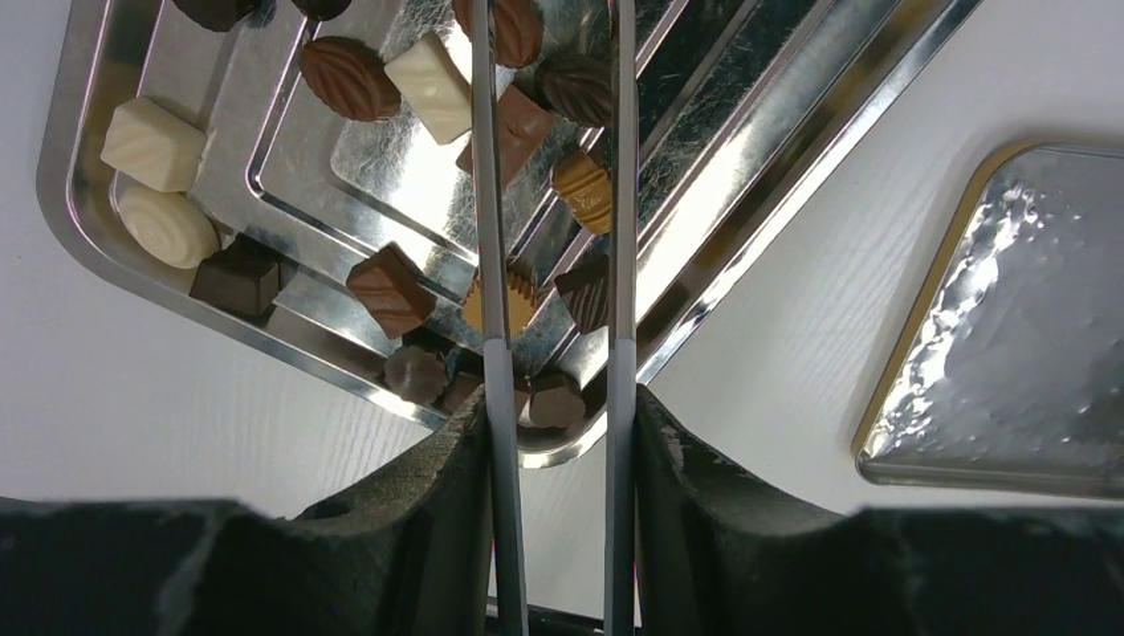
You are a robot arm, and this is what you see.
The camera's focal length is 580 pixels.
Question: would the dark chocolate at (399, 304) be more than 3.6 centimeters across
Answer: no

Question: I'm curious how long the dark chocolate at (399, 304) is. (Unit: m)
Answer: 0.034 meters

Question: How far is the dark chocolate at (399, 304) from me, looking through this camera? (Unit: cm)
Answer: 24.2 centimeters

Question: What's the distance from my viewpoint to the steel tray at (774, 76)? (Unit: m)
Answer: 0.216 meters

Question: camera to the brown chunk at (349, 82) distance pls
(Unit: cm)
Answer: 19.8 centimeters

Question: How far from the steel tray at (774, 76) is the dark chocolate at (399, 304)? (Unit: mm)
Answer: 174 millimeters

